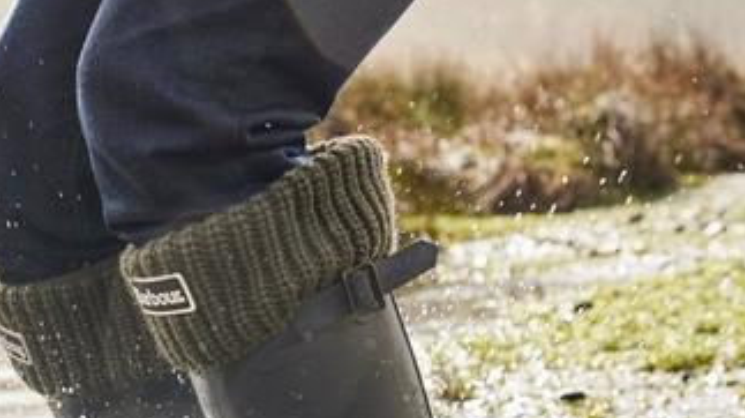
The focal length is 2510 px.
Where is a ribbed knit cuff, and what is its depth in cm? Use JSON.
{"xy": [264, 255], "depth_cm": 148.0}
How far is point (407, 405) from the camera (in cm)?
155.4
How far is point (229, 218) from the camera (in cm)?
147.3
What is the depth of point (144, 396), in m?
1.77
